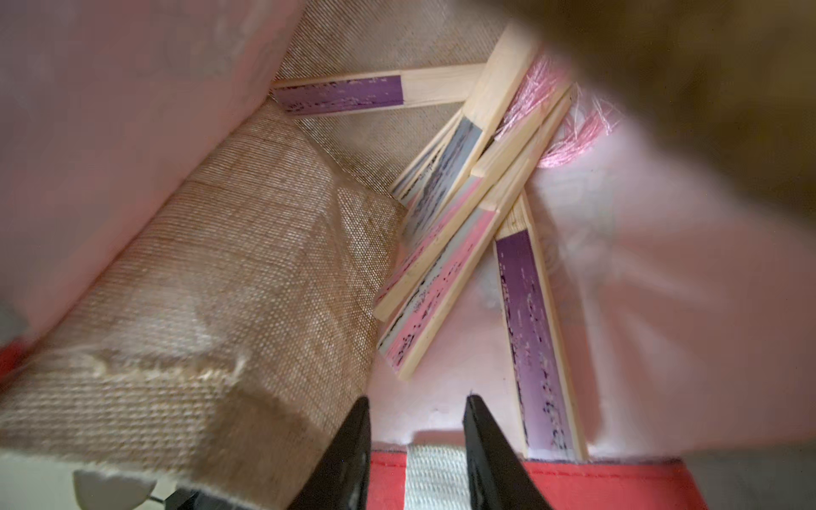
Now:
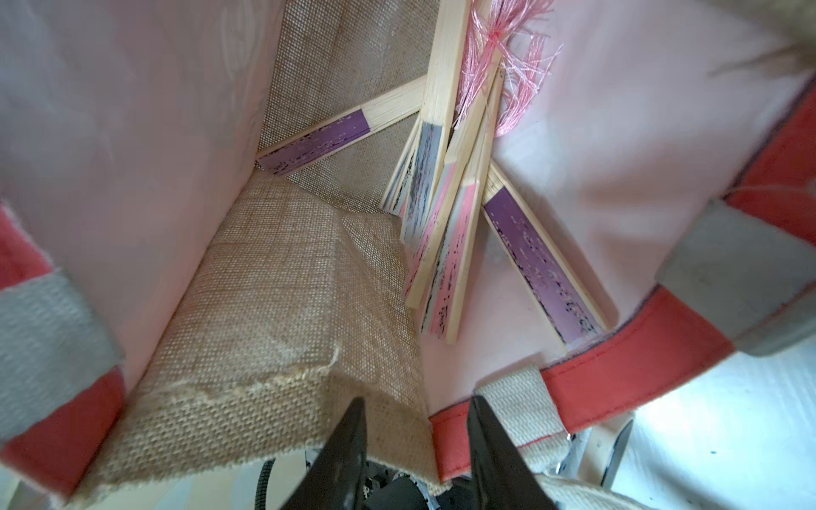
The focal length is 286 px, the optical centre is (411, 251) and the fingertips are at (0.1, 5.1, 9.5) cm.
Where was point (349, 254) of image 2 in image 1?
[330, 233]
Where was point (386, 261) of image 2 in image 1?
[373, 251]
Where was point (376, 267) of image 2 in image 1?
[358, 255]
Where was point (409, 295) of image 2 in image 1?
[381, 303]
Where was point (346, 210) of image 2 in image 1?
[352, 179]
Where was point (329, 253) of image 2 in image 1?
[305, 226]
